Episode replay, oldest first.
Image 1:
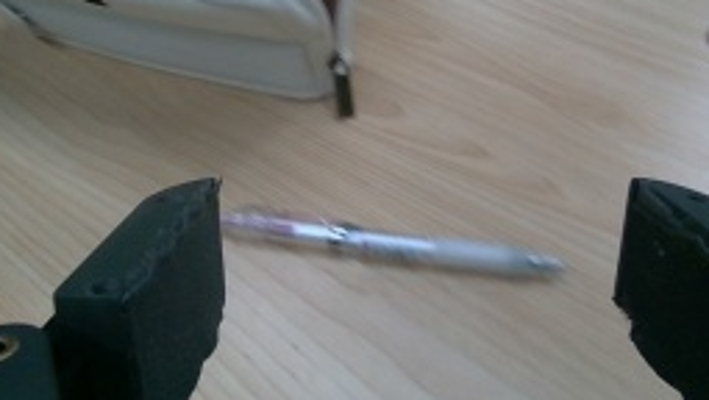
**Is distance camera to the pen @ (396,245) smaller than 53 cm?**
yes

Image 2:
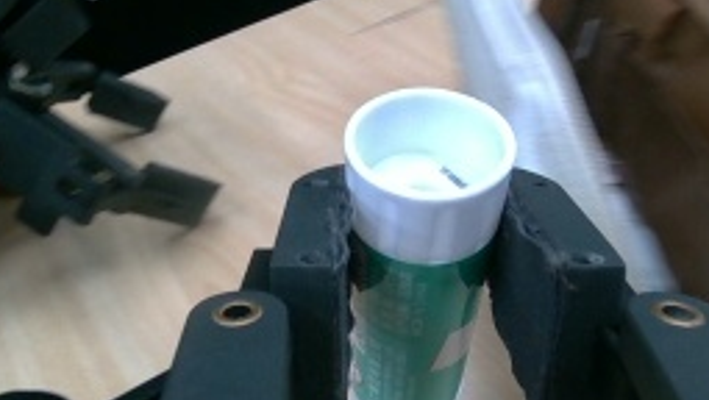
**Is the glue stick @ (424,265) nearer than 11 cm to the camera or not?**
yes

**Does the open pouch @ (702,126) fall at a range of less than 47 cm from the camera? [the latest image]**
yes

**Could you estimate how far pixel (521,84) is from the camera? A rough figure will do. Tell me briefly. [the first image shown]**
Somewhere near 32 cm.

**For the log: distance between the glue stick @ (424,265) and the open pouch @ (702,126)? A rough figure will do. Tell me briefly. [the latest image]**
The distance is about 17 cm.

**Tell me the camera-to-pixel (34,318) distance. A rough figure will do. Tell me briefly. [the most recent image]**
Looks like 26 cm.

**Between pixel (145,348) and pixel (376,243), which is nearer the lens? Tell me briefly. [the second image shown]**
It's pixel (376,243).

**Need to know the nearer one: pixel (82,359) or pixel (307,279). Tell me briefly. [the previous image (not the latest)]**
Pixel (82,359) is closer to the camera.

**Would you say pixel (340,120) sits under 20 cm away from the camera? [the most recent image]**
no

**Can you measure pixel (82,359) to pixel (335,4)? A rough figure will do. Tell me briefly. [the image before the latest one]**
My estimate is 25 cm.

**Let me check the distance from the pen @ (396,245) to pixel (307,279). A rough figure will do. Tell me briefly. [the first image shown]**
It comes to 4 cm.

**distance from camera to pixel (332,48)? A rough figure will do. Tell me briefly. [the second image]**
It's roughly 41 cm from the lens.

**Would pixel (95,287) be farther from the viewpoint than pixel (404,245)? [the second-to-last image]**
no

